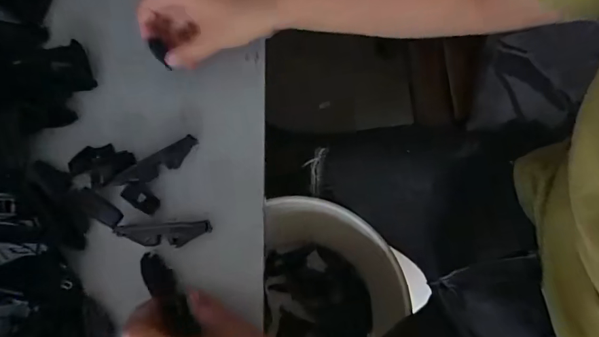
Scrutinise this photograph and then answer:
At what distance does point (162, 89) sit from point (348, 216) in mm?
301

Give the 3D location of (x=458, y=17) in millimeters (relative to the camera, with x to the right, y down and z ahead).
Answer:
(144, -136, 384)

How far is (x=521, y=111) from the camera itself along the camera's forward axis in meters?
0.539

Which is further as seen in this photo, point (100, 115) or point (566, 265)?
point (100, 115)

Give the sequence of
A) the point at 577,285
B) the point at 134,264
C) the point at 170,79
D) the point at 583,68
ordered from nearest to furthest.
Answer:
the point at 577,285, the point at 134,264, the point at 170,79, the point at 583,68

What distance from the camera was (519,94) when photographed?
0.548 metres

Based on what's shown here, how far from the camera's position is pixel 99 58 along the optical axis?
1.424 feet

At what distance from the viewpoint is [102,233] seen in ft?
1.220

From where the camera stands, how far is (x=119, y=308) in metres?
0.355

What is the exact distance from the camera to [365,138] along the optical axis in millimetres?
620

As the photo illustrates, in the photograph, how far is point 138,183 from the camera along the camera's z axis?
0.380m

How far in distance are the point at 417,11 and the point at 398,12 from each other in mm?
17

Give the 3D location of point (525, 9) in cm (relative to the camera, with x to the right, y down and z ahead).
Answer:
(17.8, -12.6, 33.6)

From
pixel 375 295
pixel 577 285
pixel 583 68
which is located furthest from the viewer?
pixel 375 295

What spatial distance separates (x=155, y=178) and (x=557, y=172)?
0.352 meters

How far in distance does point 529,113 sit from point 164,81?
435 mm

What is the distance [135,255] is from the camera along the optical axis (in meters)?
0.379

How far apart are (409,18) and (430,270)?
30.6 centimetres

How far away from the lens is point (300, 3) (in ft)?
1.227

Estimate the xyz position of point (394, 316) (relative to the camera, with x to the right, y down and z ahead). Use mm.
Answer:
(189, 294, 848)

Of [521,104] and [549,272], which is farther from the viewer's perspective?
[521,104]

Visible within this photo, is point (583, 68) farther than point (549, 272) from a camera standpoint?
Yes

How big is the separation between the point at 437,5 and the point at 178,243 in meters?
0.309
